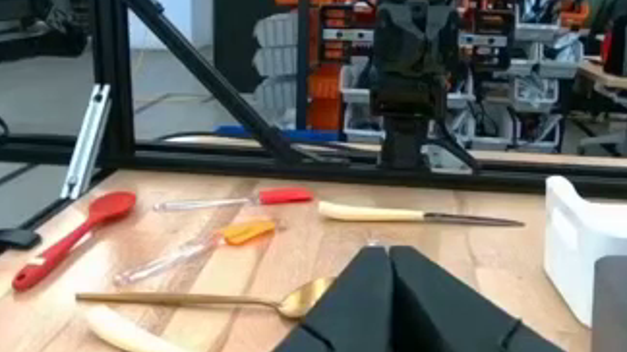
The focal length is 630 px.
- Which sits further from the lens, the spot at <595, 78> or the spot at <461, 335>?
- The spot at <595, 78>
- How far are the spot at <84, 345> and the spot at <486, 60> from each other? Measure in inches.
- 83.5 inches
- Find the distance between the spot at <322, 103> and the camera. Measure in inches.
- 111.2 inches
- Tell me the distance from the camera to the spot at <486, 60>. Measure in inches.
- 90.9 inches
- Which lies at a shorter distance from the camera: the spot at <589, 171> or the spot at <12, 329>?
- The spot at <12, 329>
- Give me the range from the camera to the spot at <84, 345>. Measure in inches.
- 16.5 inches
- The spot at <589, 171> from the spot at <461, 335>, distance? Measure in inches.
- 30.2 inches
